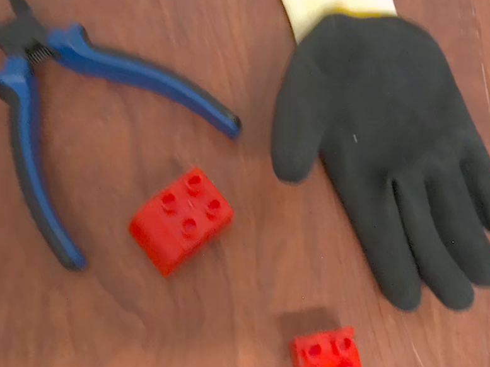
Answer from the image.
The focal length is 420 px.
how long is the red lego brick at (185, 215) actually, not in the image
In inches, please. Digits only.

1.9

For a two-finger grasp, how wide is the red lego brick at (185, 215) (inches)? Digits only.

1.3

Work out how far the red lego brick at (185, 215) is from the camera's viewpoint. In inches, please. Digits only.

8.6

